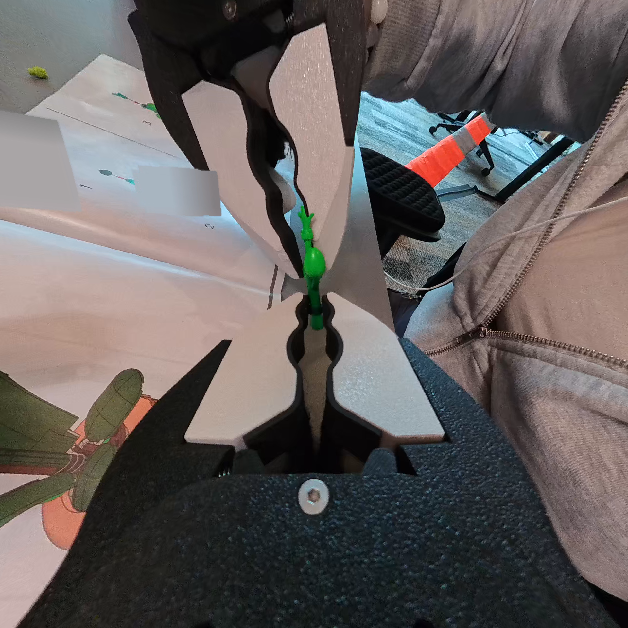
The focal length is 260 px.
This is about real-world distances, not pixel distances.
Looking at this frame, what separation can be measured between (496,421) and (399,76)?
0.902 ft

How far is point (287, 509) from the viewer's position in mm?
48

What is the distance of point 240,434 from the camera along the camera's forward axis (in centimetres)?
6.5

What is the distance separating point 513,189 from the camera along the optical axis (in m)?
2.127

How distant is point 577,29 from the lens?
197 mm

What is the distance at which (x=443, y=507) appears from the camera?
0.048 m

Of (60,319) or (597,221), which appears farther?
(597,221)

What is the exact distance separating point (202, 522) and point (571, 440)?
199 mm

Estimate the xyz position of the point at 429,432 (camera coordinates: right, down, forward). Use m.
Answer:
(0.028, 0.029, 0.064)

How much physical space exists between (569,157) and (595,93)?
0.058 m

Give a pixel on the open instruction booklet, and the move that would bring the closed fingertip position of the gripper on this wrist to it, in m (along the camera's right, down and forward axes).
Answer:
[136, 288], offset (-0.096, -0.005, -0.002)

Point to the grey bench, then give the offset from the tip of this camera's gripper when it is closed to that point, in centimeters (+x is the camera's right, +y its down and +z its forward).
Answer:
[68, 37], offset (-20.1, -21.7, 7.1)

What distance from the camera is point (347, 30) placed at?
0.095m

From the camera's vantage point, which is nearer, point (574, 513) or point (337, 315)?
point (337, 315)

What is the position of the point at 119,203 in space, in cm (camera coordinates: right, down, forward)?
(-11.9, -6.7, 16.1)

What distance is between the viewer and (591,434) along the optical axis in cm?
14.4

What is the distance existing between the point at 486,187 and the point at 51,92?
286.2 centimetres

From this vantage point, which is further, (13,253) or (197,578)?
(13,253)

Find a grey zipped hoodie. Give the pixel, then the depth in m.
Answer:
(543, 340), 0.173 m

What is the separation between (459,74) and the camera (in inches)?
8.93
